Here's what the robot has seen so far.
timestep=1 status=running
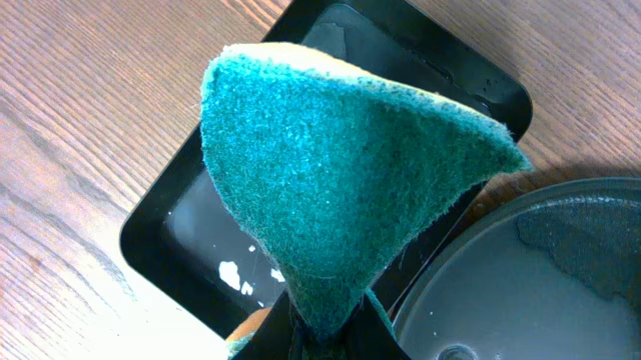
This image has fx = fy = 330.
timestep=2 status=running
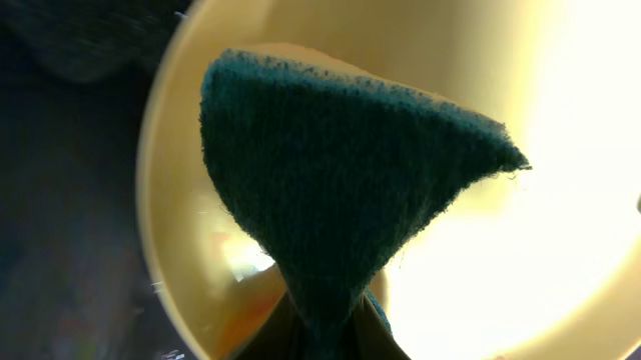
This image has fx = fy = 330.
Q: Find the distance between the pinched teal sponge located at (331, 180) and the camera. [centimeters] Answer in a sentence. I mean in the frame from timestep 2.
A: The camera sees the pinched teal sponge located at (331, 180) at a depth of 6.5 centimeters.
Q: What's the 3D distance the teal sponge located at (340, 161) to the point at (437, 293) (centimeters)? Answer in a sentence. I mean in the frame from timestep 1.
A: The real-world distance between the teal sponge located at (340, 161) and the point at (437, 293) is approximately 23.9 centimeters.
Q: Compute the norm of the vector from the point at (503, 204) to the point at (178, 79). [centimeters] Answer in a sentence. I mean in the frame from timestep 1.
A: Taking depth into account, the point at (503, 204) and the point at (178, 79) are 28.5 centimeters apart.
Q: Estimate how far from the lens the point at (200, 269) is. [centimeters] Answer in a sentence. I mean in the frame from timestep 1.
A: Seen from the camera, the point at (200, 269) lies at a depth of 27.2 centimeters.
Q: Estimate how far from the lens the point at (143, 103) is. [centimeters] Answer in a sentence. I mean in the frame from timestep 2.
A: The camera sees the point at (143, 103) at a depth of 9.8 centimeters.
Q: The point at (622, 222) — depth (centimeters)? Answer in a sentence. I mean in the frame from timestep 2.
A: The distance from the camera to the point at (622, 222) is 12.4 centimeters.
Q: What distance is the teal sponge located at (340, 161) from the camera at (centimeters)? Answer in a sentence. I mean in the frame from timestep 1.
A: The teal sponge located at (340, 161) lies at roughly 6.2 centimeters from the camera.
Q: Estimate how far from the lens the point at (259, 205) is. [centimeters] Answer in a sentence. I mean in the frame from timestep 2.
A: From where the picture was taken, the point at (259, 205) is about 6.9 centimeters away.
